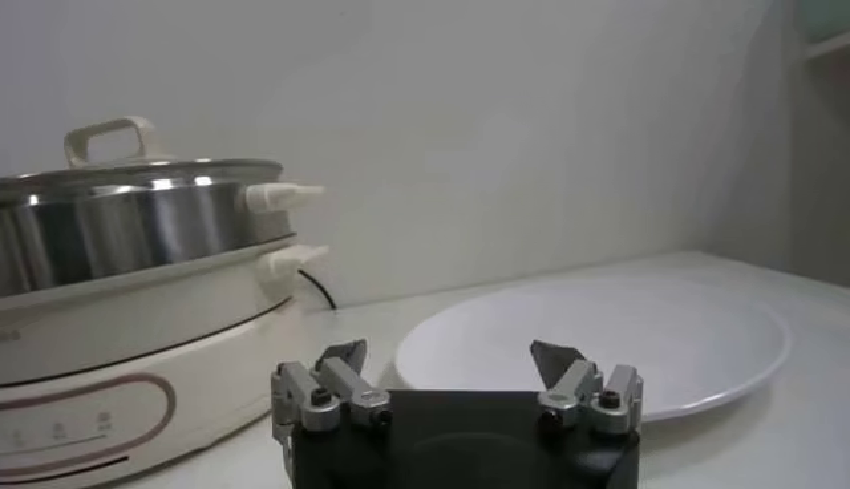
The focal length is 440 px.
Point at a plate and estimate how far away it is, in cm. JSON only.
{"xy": [704, 340], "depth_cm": 35.9}
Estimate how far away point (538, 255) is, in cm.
75.2
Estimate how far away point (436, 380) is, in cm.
35.0
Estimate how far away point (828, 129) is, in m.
0.734
